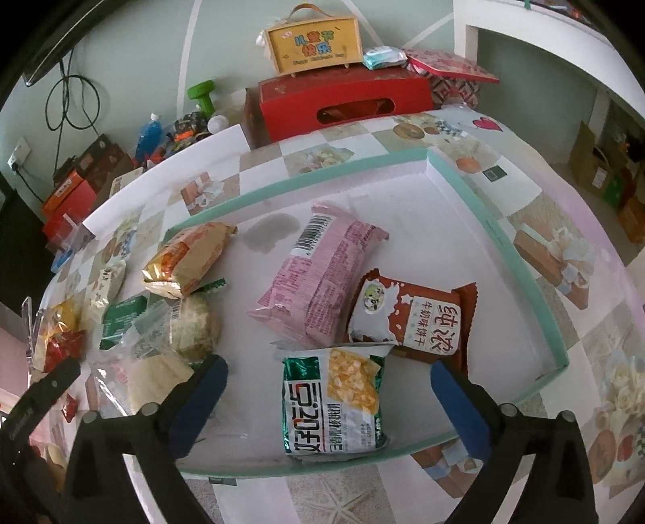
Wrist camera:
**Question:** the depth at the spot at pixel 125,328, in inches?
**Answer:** about 6.8 in

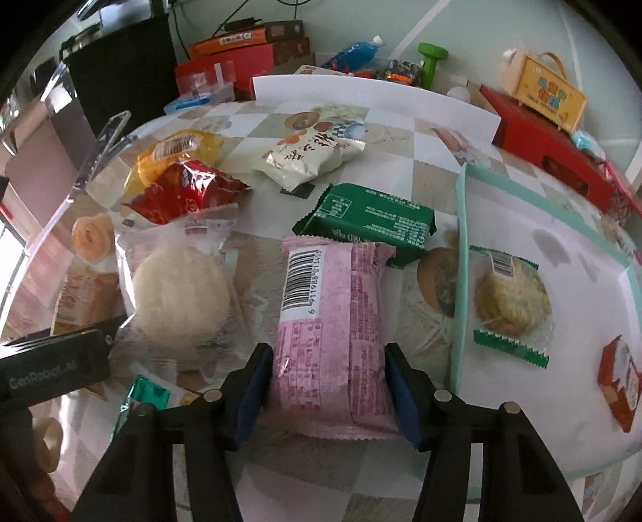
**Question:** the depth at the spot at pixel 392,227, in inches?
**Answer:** about 5.2 in

